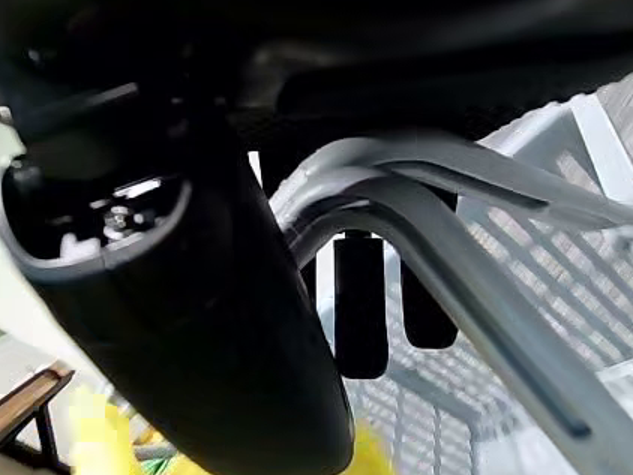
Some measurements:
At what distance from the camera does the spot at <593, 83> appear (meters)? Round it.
The range from the camera to the spot at <593, 83> is 0.07 meters.
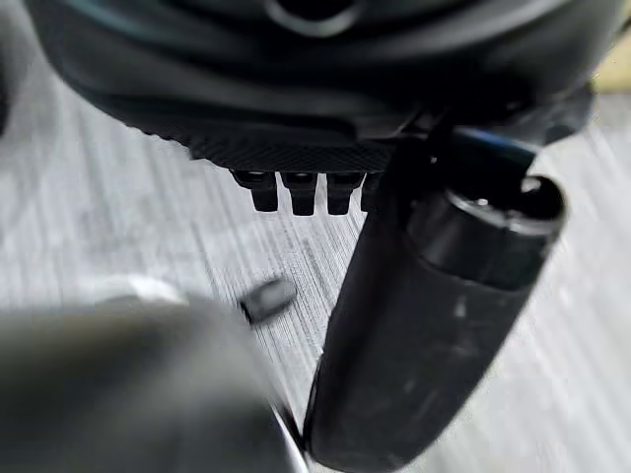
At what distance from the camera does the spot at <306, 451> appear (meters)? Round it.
The range from the camera to the spot at <306, 451> is 0.09 meters.
